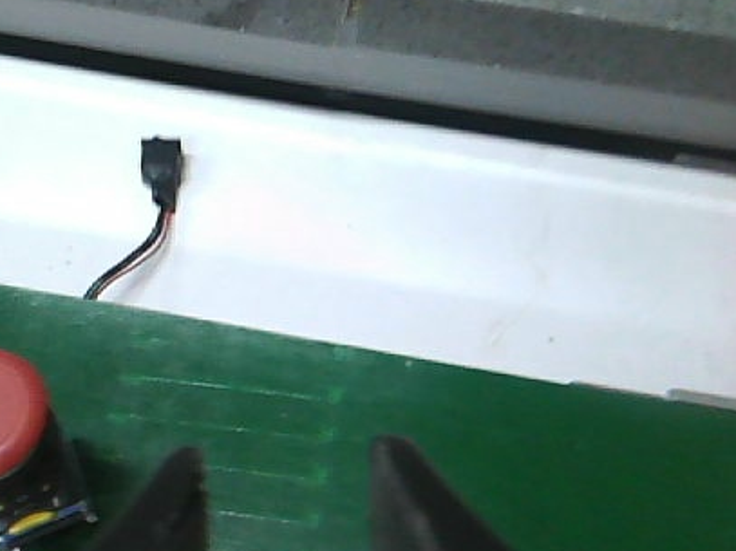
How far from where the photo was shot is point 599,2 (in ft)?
1.284

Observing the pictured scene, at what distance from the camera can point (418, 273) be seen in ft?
1.381

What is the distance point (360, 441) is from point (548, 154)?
0.718 feet

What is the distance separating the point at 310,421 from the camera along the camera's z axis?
309mm

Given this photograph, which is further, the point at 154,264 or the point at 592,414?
the point at 154,264

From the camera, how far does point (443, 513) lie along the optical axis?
93 mm

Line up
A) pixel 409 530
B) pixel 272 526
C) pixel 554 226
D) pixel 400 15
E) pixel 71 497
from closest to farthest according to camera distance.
pixel 409 530, pixel 71 497, pixel 272 526, pixel 400 15, pixel 554 226

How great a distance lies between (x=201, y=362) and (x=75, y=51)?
0.807ft

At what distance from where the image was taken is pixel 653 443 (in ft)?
1.031

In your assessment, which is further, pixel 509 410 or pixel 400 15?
pixel 400 15

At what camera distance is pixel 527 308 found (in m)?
0.415

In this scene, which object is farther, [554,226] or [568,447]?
[554,226]

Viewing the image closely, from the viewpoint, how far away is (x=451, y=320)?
0.408m

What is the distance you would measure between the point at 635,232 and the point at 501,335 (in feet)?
0.297

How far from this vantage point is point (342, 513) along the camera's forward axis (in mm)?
294

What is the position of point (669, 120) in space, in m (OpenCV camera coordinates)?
(0.146, -0.076, 0.453)

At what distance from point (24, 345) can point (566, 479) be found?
7.67 inches

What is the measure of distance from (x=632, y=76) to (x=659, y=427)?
0.171 meters

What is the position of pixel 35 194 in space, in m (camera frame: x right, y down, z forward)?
(-0.165, -0.040, 0.430)

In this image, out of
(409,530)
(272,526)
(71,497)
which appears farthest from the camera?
(272,526)

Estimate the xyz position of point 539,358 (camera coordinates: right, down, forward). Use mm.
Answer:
(75, 37, 401)

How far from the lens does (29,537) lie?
26.7 cm

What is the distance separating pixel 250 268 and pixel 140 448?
13.4 cm
